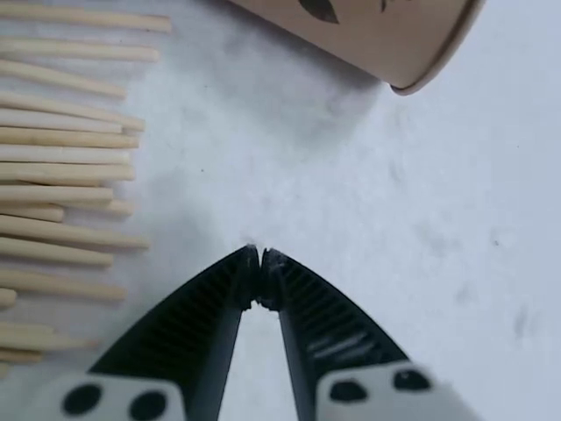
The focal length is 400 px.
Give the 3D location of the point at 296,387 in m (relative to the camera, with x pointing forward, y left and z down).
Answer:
(0.090, -0.005, 0.041)

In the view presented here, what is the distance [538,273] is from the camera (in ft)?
0.644

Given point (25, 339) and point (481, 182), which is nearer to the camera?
point (25, 339)

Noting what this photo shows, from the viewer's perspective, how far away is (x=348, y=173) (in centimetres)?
17.7

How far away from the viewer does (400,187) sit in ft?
0.602

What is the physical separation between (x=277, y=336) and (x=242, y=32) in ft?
0.425

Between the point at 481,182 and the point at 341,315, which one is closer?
the point at 341,315

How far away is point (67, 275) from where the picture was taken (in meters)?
0.139

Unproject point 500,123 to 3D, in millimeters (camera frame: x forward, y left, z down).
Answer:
(209, -117, -42)

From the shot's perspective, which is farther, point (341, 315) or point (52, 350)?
point (52, 350)

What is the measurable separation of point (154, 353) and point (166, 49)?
125 millimetres

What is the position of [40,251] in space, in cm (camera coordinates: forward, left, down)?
(13.5, 7.9, 1.6)

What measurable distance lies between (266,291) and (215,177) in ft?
0.189

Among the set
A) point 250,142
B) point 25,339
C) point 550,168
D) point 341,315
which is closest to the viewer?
point 341,315

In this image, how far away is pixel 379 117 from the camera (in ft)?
0.617

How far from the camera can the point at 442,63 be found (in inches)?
5.04

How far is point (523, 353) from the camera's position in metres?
0.185

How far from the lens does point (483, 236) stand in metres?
0.191

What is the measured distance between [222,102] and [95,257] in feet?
0.257

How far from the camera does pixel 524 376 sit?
0.599 feet

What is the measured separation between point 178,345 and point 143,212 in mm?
72

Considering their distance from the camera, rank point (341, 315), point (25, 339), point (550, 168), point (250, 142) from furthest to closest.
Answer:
point (550, 168) > point (250, 142) > point (25, 339) > point (341, 315)

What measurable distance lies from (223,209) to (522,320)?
0.492 feet
